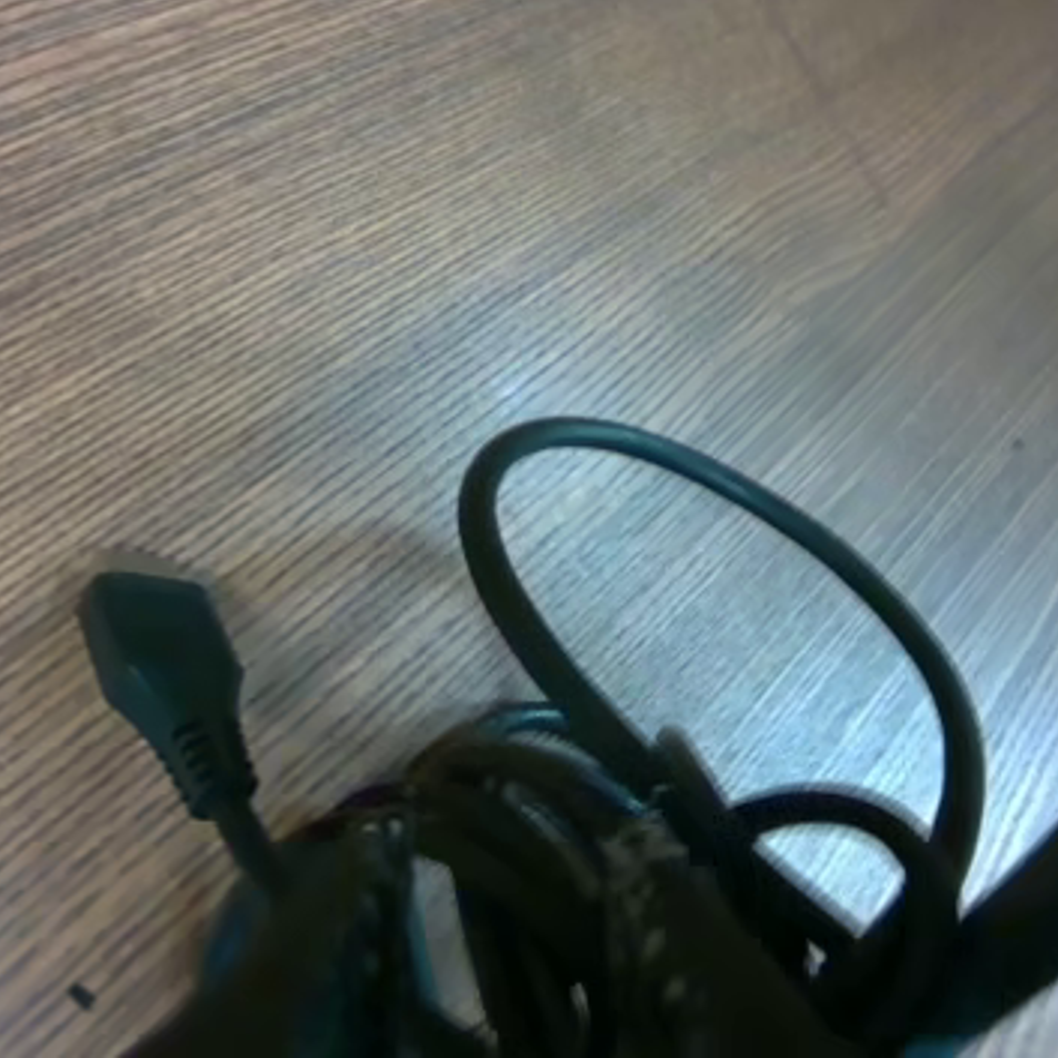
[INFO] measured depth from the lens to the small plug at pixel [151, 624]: 150 millimetres
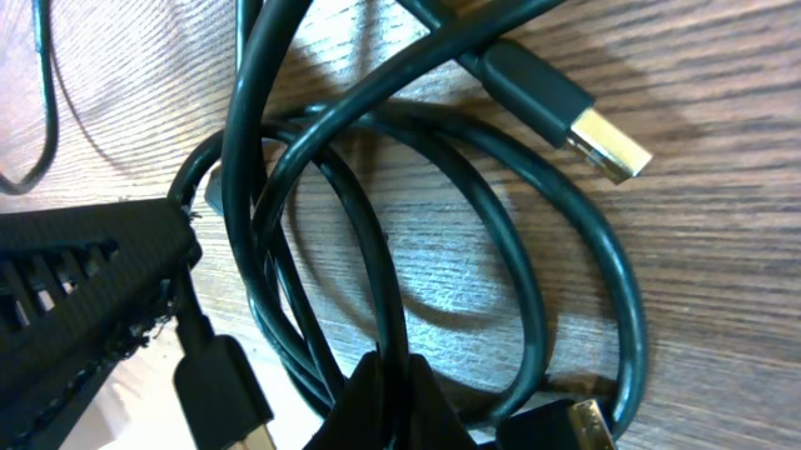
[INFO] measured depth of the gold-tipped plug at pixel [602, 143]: 65 millimetres
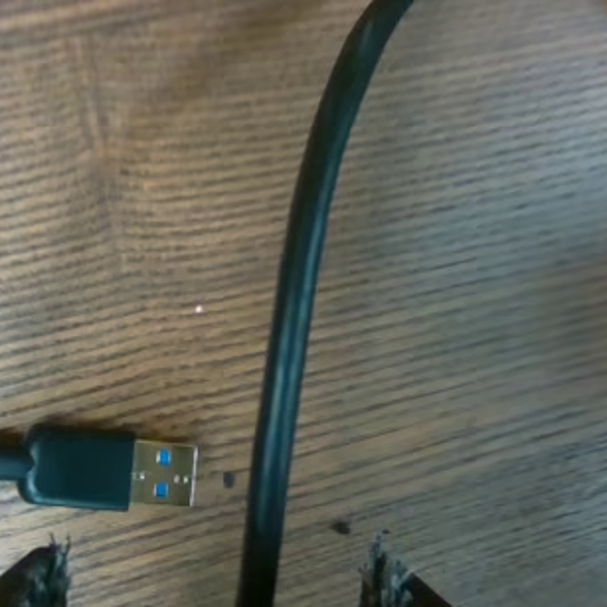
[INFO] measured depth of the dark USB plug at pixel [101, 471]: 122 millimetres
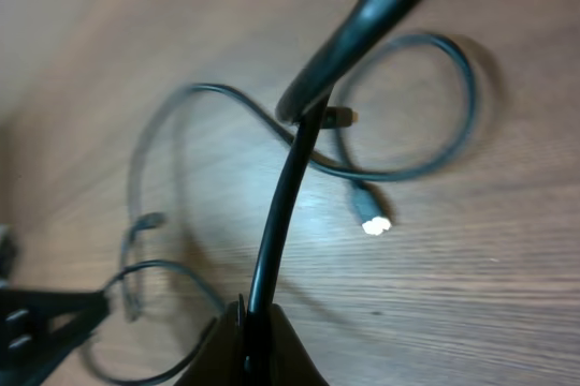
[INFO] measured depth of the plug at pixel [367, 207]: 203 millimetres
